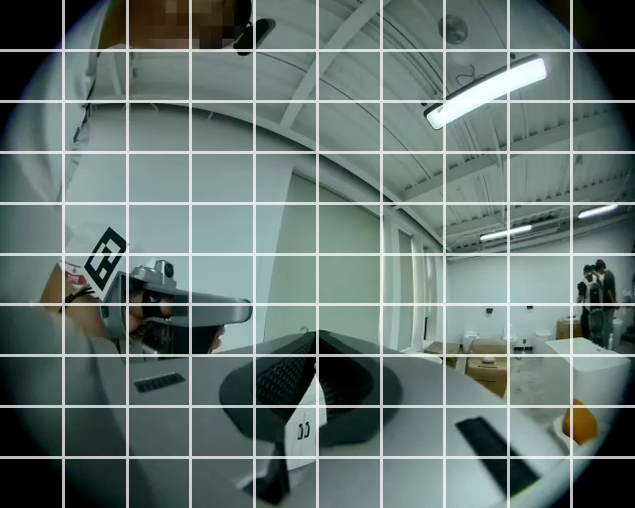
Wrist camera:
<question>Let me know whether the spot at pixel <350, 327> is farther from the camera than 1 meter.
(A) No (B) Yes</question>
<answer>(B)</answer>
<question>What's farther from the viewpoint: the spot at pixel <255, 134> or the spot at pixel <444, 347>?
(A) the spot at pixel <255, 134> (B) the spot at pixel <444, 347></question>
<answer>(B)</answer>
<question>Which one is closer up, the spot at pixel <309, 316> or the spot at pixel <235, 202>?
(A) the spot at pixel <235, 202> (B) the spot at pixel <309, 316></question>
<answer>(A)</answer>
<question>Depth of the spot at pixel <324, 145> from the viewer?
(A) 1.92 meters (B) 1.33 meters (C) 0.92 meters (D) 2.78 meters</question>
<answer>(B)</answer>
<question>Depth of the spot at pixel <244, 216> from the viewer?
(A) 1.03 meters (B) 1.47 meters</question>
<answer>(A)</answer>
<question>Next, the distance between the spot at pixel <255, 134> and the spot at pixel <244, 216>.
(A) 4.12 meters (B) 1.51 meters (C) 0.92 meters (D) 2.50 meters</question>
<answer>(C)</answer>
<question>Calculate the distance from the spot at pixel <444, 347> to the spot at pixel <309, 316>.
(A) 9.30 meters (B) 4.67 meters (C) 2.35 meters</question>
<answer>(C)</answer>
